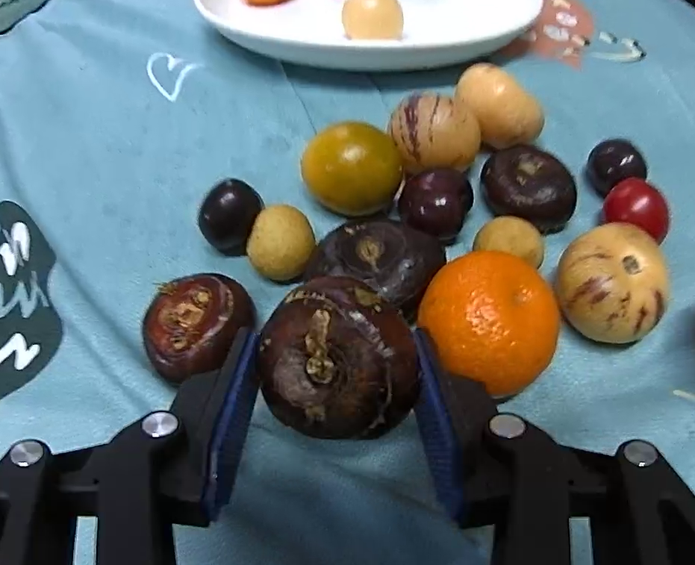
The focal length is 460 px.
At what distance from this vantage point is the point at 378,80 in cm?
24.3

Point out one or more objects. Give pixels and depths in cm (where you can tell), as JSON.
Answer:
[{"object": "orange", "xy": [489, 319], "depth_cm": 12.4}, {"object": "white plate", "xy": [481, 36], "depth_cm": 21.5}, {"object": "dark brown water chestnut", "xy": [337, 357]}]

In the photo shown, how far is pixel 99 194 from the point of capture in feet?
0.661

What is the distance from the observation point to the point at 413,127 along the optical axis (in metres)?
0.178

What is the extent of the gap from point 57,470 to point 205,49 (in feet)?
0.916

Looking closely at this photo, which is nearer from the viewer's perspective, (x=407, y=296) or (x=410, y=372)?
(x=410, y=372)

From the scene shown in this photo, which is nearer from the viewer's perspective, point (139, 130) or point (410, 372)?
point (410, 372)

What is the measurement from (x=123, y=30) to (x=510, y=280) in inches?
13.95

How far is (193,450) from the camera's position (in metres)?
0.078

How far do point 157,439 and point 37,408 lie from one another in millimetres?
109

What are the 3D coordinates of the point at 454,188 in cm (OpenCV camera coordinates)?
(4.2, -3.6, 17.3)

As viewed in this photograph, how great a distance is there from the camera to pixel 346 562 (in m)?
0.118

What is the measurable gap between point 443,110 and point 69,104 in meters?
0.239

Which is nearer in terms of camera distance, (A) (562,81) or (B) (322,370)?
(B) (322,370)

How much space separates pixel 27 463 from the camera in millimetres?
63

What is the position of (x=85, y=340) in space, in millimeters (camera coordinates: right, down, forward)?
(-95, 24, 148)

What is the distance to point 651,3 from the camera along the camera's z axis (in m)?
0.308

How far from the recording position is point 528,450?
0.243 feet
